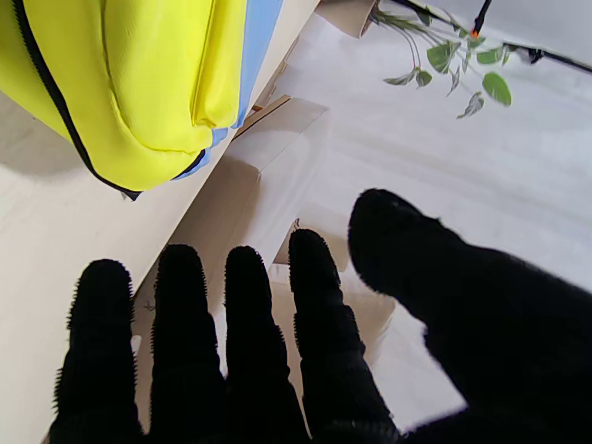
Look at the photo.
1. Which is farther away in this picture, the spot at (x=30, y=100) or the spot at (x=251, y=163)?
the spot at (x=251, y=163)
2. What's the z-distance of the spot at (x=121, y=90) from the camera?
150 mm
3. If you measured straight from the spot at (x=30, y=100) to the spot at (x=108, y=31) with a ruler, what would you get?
62 mm
